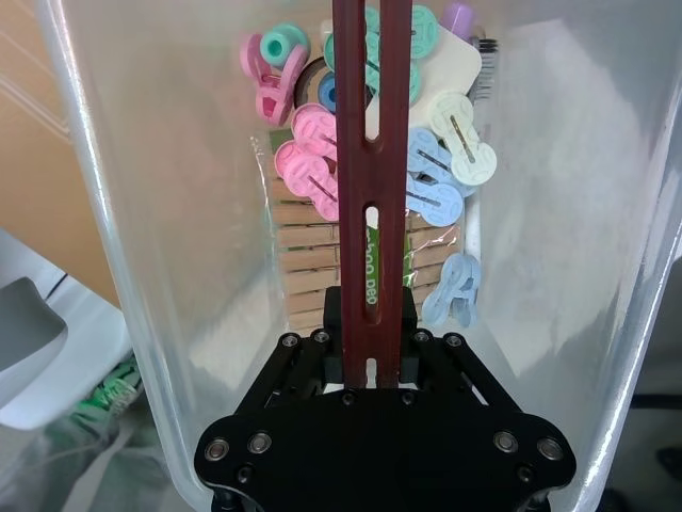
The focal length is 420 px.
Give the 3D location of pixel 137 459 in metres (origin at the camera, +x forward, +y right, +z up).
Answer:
(1.025, -0.498, -0.502)

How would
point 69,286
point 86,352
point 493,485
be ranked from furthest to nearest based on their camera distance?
point 86,352, point 69,286, point 493,485

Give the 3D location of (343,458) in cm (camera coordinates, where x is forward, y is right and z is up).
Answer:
(10.6, 0.1, -5.1)

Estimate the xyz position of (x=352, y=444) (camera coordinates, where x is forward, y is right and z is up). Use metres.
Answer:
(0.109, 0.003, -0.049)

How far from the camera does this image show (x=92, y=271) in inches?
18.56

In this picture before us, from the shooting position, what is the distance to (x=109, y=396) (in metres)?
1.048

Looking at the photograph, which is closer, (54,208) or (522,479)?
(522,479)

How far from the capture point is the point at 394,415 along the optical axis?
117 mm

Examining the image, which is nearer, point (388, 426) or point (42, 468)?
point (388, 426)

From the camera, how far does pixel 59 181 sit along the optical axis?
1.408 feet

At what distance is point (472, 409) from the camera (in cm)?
11.8

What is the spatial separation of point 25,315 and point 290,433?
19.90 inches

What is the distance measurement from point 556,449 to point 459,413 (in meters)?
0.025

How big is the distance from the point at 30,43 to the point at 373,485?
46.9 centimetres

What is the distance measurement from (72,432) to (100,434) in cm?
7.3

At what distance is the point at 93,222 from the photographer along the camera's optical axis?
449mm

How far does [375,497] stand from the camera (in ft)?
0.315

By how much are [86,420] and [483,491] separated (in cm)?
116.1

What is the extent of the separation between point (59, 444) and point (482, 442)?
3.678 feet

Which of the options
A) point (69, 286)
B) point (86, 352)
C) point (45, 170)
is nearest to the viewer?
point (45, 170)

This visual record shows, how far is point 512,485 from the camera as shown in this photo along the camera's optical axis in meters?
0.098

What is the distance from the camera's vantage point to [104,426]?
103.7 cm
